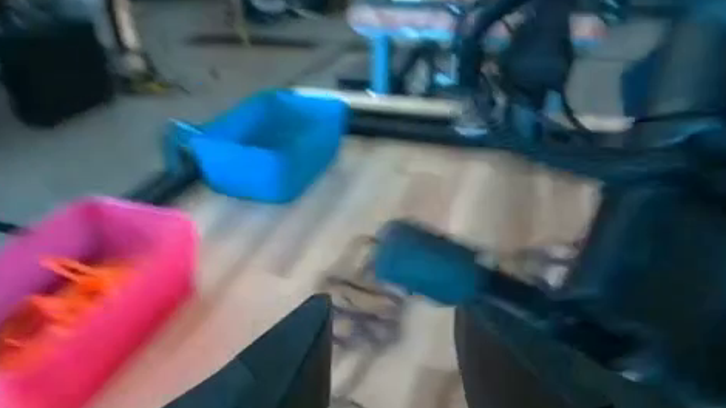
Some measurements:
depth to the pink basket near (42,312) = 0.38 m.
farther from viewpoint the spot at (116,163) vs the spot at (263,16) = The spot at (263,16).
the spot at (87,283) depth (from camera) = 0.39 m.
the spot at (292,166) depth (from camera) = 0.55 m.
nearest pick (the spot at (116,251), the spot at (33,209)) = The spot at (116,251).
